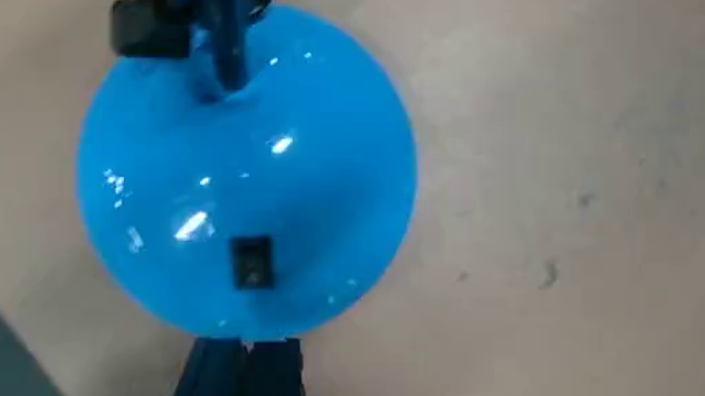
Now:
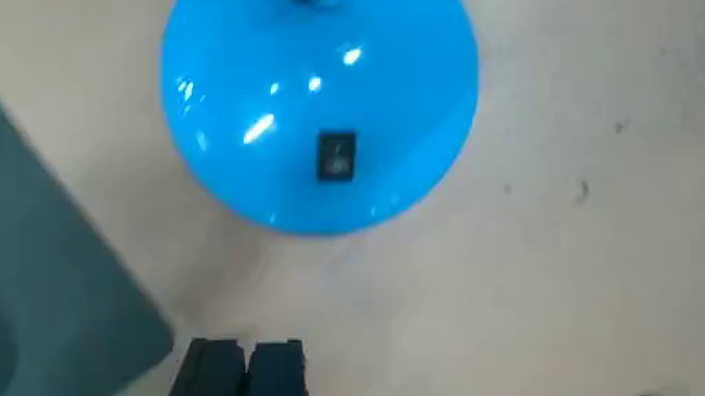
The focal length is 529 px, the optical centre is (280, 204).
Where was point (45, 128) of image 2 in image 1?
out of view
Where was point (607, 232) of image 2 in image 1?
[582, 320]
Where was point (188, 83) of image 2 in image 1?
[99, 195]
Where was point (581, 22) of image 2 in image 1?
[529, 90]
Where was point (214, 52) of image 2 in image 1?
[124, 158]
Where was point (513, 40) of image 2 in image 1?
[454, 115]
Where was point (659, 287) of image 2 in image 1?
[652, 381]
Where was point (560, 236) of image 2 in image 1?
[526, 327]
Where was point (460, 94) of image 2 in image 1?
[393, 182]
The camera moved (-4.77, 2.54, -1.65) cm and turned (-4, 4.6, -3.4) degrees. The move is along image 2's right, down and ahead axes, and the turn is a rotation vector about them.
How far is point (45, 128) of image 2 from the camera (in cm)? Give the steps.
In image 1: out of view, so can't triangulate
Depth by eye ≈ 22.3 cm
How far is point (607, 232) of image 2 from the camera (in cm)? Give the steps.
In image 1: (582, 320)
Lens distortion: small
Without the rotation = (582, 320) rotated by (4, -4.6, 3.4) degrees = (519, 293)
Shift in x = 519 - 607 = -88 px
Pixels from centre = 519 - 280 = 239 px
Depth = (focal length · move right - pixels from centre · move ahead) / shift = (529 · (-4.77) - 239 · (-1.65)) / (-88) = (-2523.33 - (-394.35)) / (-88) = -2128.98 / (-88) = 24.2 cm
